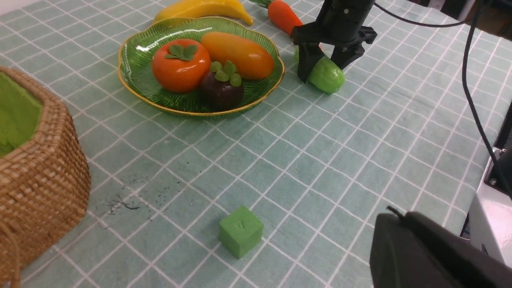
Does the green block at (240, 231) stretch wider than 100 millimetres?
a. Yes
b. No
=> b
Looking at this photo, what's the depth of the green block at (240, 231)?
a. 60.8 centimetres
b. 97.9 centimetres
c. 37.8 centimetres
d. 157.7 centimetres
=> c
